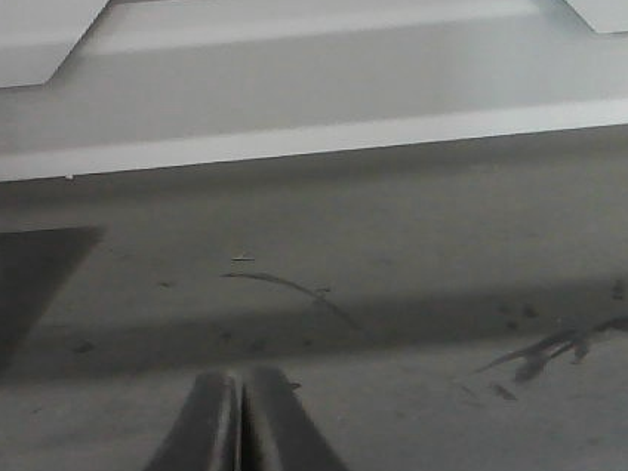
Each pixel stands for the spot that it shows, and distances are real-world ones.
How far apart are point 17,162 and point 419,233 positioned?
1.896 ft

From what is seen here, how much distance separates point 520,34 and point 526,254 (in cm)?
46.3

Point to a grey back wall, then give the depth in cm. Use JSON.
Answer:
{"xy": [299, 76], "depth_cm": 98.2}

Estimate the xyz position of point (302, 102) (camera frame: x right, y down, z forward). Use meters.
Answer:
(-0.016, -0.181, 0.996)

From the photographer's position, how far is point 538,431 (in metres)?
0.409

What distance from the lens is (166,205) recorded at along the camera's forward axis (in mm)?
829

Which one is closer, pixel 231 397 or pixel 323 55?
pixel 231 397

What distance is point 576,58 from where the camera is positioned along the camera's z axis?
1027mm

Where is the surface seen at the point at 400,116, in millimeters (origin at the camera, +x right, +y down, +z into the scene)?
(117, -164, 1023)

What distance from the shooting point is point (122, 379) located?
0.470m

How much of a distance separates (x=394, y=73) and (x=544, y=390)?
63.3 centimetres

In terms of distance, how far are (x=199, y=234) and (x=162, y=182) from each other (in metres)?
0.215

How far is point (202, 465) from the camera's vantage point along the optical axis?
8.5 cm

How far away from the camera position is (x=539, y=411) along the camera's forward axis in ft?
1.403

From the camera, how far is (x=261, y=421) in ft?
0.319

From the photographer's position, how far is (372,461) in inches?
15.30

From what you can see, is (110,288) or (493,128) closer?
(110,288)

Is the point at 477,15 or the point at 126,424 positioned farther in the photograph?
the point at 477,15
